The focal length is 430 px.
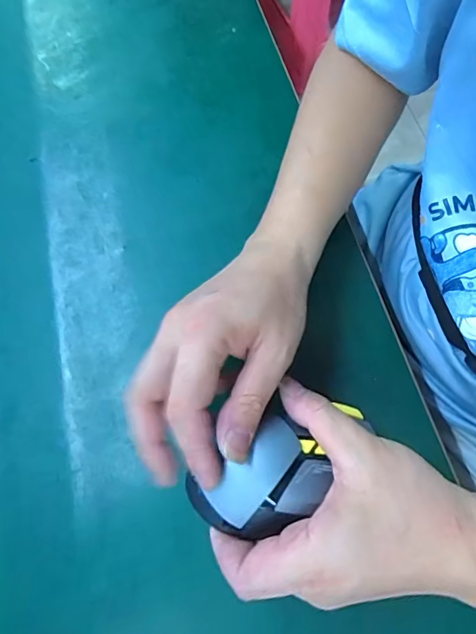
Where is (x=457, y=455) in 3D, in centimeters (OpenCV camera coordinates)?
(22.2, 13.2, 43.7)

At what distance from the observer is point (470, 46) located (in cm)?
20.6

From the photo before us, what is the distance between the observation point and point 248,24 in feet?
1.459

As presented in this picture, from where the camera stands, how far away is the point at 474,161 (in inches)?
9.87

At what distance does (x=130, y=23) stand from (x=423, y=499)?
519mm

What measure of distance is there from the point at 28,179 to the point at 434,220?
35.0 cm

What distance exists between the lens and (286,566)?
0.241m

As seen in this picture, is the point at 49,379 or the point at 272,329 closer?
the point at 272,329

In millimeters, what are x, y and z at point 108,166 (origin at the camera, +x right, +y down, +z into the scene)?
(-116, -144, 404)

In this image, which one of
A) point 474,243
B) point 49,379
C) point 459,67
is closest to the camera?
point 459,67

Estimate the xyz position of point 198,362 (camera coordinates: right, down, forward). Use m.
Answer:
(-0.018, 0.020, 0.250)

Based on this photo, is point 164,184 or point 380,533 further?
point 164,184

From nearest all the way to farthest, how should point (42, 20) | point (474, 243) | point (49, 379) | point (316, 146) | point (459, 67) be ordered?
1. point (459, 67)
2. point (474, 243)
3. point (316, 146)
4. point (49, 379)
5. point (42, 20)

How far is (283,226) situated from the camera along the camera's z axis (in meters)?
0.303

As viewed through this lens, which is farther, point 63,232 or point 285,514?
point 63,232

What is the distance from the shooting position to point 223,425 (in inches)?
10.10

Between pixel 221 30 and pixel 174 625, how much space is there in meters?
0.514

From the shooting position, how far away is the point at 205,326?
0.254 m

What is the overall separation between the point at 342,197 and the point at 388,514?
0.211 m

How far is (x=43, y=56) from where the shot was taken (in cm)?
44.3

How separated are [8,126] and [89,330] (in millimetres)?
223

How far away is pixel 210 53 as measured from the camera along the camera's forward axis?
43.5 cm

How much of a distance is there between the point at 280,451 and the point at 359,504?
51mm
